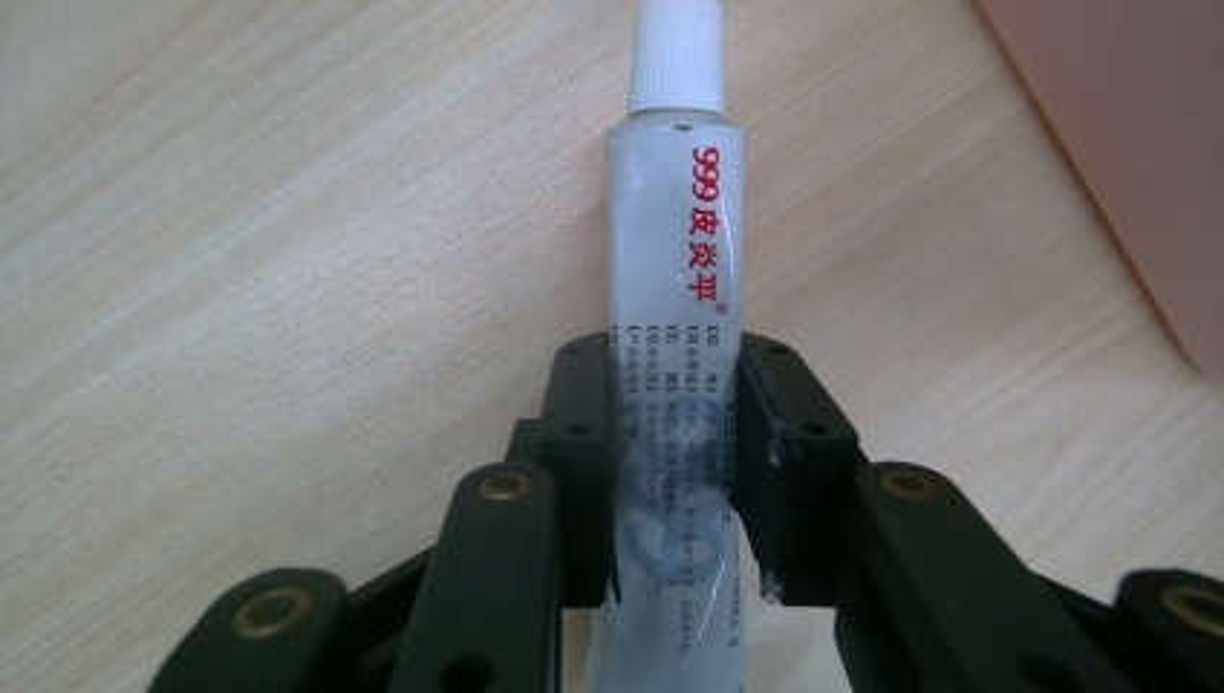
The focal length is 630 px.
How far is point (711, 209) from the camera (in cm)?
8.9
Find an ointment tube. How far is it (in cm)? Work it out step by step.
Location: (679, 321)
Opposite edges: (610, 346), (737, 346)
Size in the image = 737 − 610 = 127 px
Real size ≈ 1.9 cm
Depth = focal length × real size / size in the image = 630 × 1.9 / 127 = 9.4 cm
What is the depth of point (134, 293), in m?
0.111
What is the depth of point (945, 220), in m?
0.131
